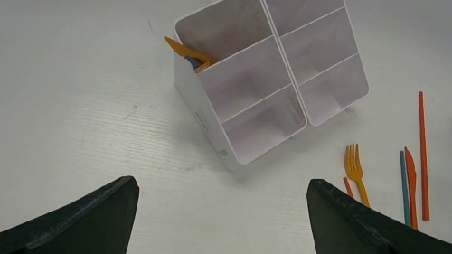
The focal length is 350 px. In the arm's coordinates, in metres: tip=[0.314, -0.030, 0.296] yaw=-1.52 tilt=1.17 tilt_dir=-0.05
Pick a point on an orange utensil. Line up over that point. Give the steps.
Orange utensil: at (412, 175)
Going straight down, the gripper lands at: (179, 223)
Gap right in the picture ≈ 0.315 m
Gap up in the picture ≈ 0.067 m
Picture right, in the arm's axes = (cos(yaw), sin(yaw)) = (cos(-1.52), sin(-1.52)) = (0.051, -0.999)
Picture up, in the arm's axes = (-sin(yaw), cos(yaw)) = (0.999, 0.051)
Move = gap right × picture right + gap up × picture up = 0.315 × (0.051, -0.999) + 0.067 × (0.999, 0.051) = (0.083, -0.311) m
Target = tip + move = (0.314, -0.030) + (0.083, -0.311) = (0.397, -0.341) m
Distance to move = √(0.083² + (-0.311)²) = 0.322 m
Lined up before moving (within 0.02 m)? 0.322 ≥ 0.02, so no
